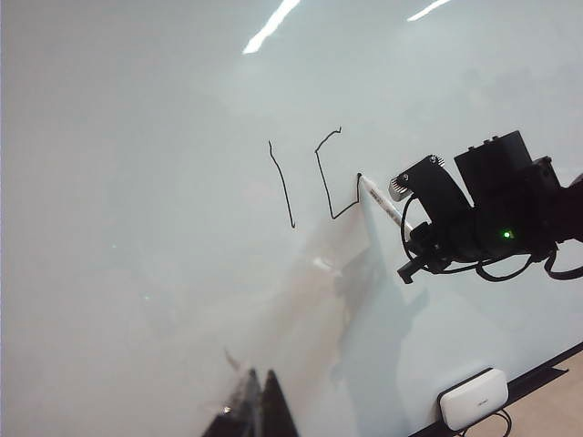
Q: Which way should I jog the tool to line it up with the whiteboard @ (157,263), left or right?
A: It's left for the whiteboard.
Q: With 900 millimetres more along my pointing direction, would I still be short of the whiteboard?
A: nope
